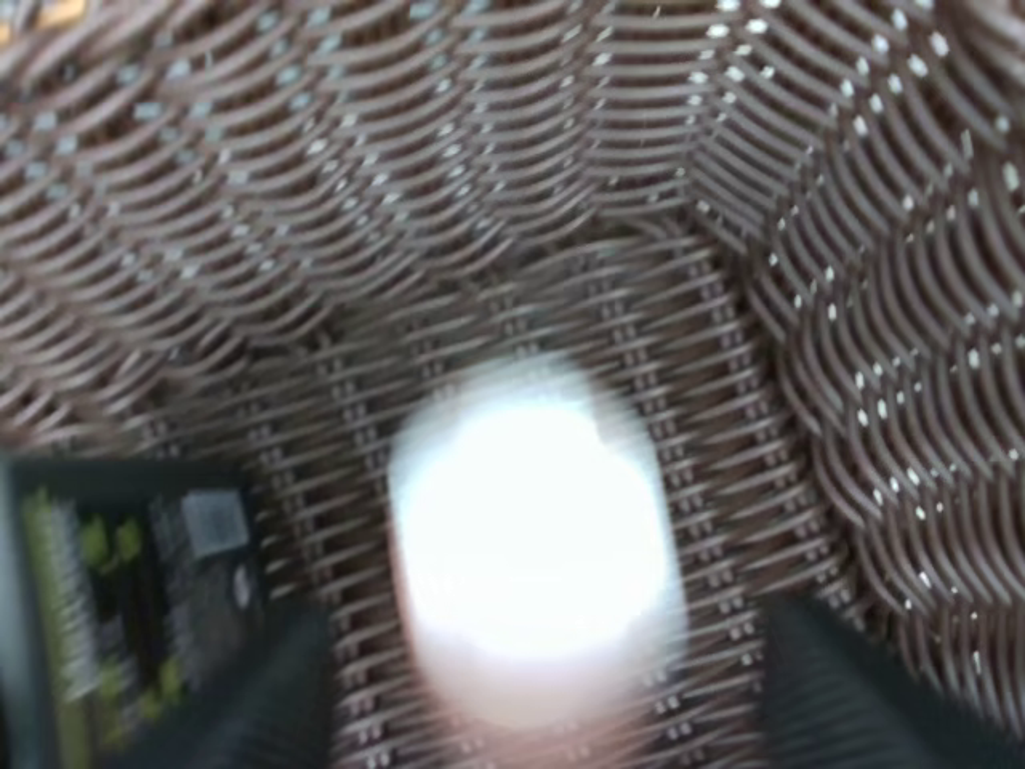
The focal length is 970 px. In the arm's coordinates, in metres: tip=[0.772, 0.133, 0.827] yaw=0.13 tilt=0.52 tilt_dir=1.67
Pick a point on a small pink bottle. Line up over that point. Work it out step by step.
Small pink bottle: at (535, 551)
Going straight down, the gripper lands at: (530, 575)
Error right in the picture ≈ 0.002 m
Error up in the picture ≈ 0.005 m
Picture right, in the arm's axes = (cos(yaw), sin(yaw)) = (cos(0.13), sin(0.13)) = (0.992, 0.130)
Picture up, in the arm's axes = (-sin(yaw), cos(yaw)) = (-0.130, 0.992)
Move = error right · picture right + error up · picture up = 0.002 · (0.992, 0.130) + 0.005 · (-0.130, 0.992) = (0.001, 0.005) m
New position = tip + move = (0.772, 0.133) + (0.001, 0.005) = (0.773, 0.138) m
Distance to move = √(0.001² + 0.005²) = 0.005 m
Lined up to begin with (within 0.02 m)? 0.005 < 0.02, so yes
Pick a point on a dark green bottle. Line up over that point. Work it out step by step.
Dark green bottle: at (138, 601)
Going straight down, the gripper lands at: (530, 575)
Error right in the picture ≈ -0.058 m
Error up in the picture ≈ 0.003 m
Picture right, in the arm's axes = (cos(yaw), sin(yaw)) = (cos(0.13), sin(0.13)) = (0.992, 0.130)
Picture up, in the arm's axes = (-sin(yaw), cos(yaw)) = (-0.130, 0.992)
Move = error right · picture right + error up · picture up = -0.058 · (0.992, 0.130) + 0.003 · (-0.130, 0.992) = (-0.058, -0.005) m
New position = tip + move = (0.772, 0.133) + (-0.058, -0.005) = (0.714, 0.128) m
Distance to move = √((-0.058)² + (-0.005)²) = 0.058 m
Lined up to begin with (within 0.02 m)? 0.058 ≥ 0.02, so no
